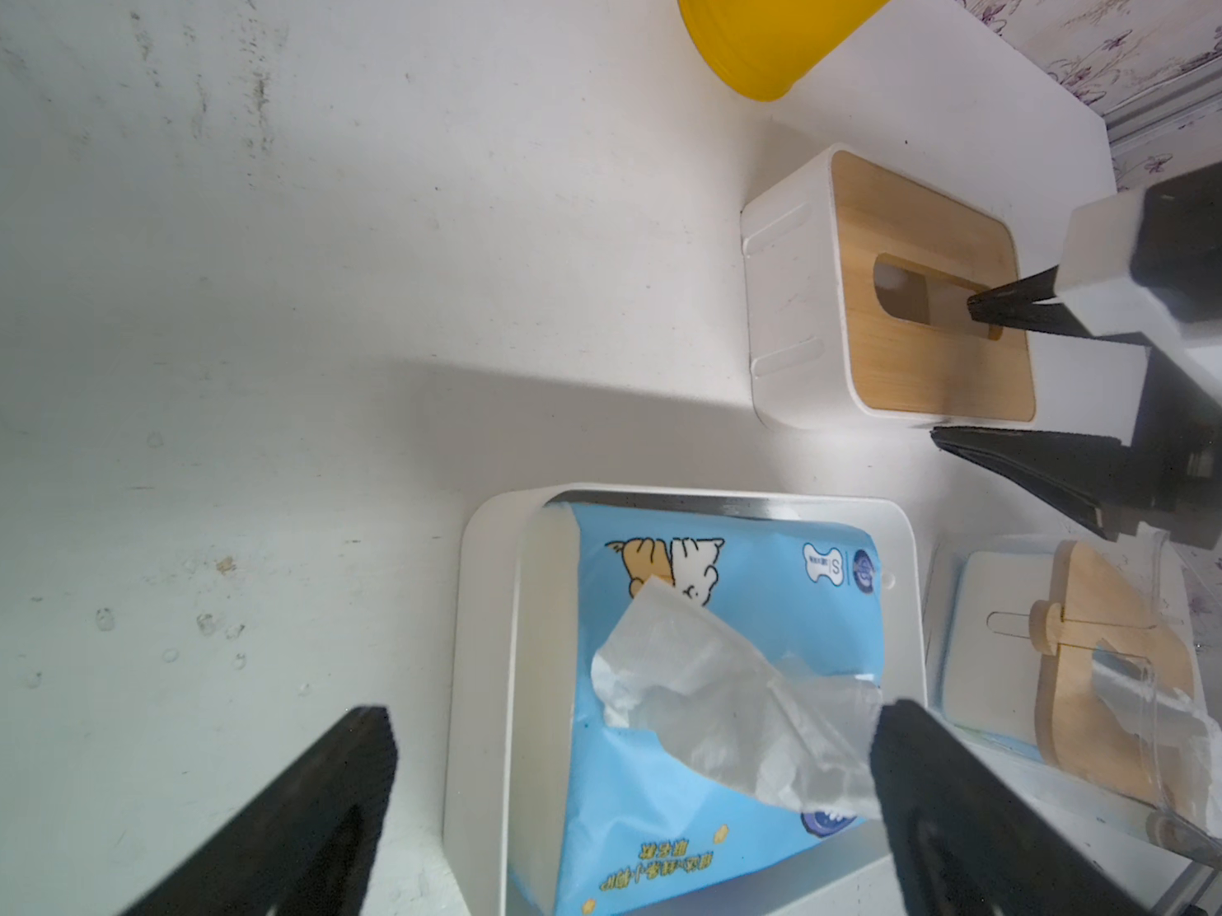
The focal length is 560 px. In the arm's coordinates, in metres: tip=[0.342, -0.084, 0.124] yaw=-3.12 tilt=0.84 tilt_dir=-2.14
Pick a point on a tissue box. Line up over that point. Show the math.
Tissue box: at (909, 268)
Going straight down, the gripper lands at: (463, 633)
Offset right in the picture: about 0.194 m
Offset up in the picture: about 0.150 m
Picture right, in the arm's axes = (cos(yaw), sin(yaw)) = (cos(-3.12), sin(-3.12)) = (-1.000, -0.022)
Picture up, in the arm's axes = (-sin(yaw), cos(yaw)) = (0.022, -1.000)
Move = offset right * picture right + offset up * picture up = 0.194 * (-1.000, -0.022) + 0.150 * (0.022, -1.000) = (-0.191, -0.154) m
Target = tip + move = (0.342, -0.084) + (-0.191, -0.154) = (0.151, -0.238) m
Length of the move = sqrt((-0.191)^2 + (-0.154)^2) = 0.245 m
Lined up to begin with (within 0.02 m)? 0.245 >= 0.02, so no
